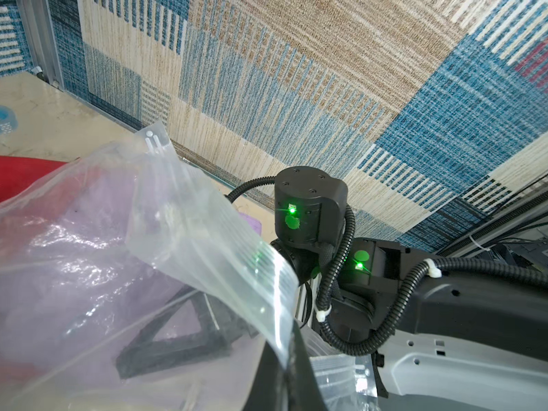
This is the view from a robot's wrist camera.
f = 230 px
Input: Which one is deeper in the image, point (x=327, y=183) or point (x=503, y=197)? Answer in a sentence.
Output: Point (x=503, y=197) is the more distant one.
Input: What's nearer the camera in this picture, point (x=489, y=327) or point (x=514, y=56)? Answer in a sentence.
Output: Point (x=489, y=327) is in front.
Input: Distance of point (x=377, y=156) from camera < 20 cm? Answer yes or no.
Output: no
